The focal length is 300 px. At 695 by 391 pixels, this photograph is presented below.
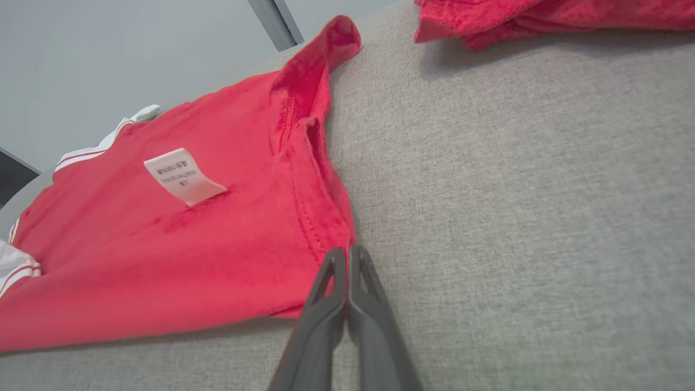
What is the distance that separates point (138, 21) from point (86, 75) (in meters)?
0.22

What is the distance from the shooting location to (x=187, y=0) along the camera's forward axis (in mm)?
604

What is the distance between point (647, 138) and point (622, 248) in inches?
1.99

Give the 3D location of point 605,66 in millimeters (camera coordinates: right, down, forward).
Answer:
(119, -60, 145)

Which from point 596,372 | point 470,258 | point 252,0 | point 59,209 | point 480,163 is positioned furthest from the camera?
point 252,0

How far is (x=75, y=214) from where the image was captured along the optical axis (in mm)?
259

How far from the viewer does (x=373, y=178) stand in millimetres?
153

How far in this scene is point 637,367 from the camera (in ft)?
0.25

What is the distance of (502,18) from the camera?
15.5 cm

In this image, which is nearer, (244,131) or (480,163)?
(480,163)

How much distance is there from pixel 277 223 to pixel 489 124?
110mm

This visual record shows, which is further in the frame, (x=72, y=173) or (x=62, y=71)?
(x=62, y=71)

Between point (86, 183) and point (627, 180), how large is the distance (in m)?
0.40

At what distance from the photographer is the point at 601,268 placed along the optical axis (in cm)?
9.5

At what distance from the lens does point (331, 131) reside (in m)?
0.19

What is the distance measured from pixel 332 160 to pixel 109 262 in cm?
14.0

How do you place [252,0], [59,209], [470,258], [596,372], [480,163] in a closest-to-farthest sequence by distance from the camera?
[596,372] → [470,258] → [480,163] → [59,209] → [252,0]

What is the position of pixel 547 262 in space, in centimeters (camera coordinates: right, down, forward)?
(6.8, 2.3, 10.2)

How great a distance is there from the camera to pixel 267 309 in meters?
0.12

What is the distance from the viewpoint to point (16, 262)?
227mm

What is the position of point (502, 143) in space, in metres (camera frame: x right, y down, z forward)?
(0.069, -0.023, 0.139)

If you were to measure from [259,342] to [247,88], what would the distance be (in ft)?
0.67
